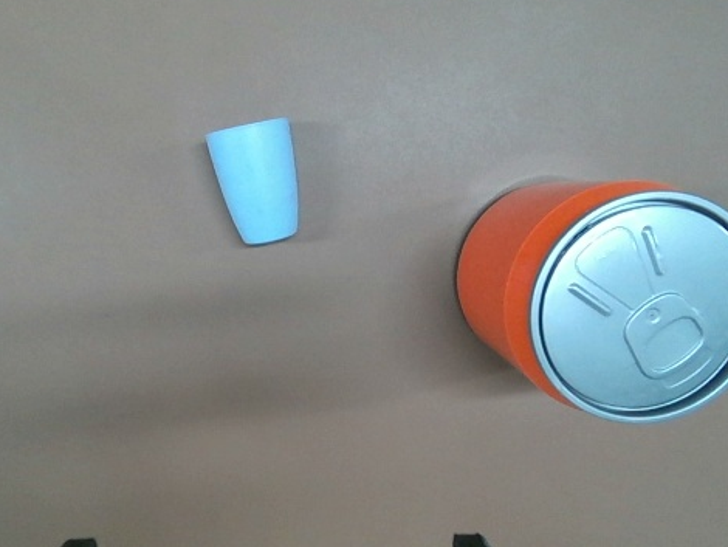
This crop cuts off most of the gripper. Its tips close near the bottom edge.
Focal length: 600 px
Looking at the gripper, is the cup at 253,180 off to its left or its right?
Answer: left
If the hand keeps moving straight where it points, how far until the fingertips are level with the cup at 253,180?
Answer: roughly 394 mm
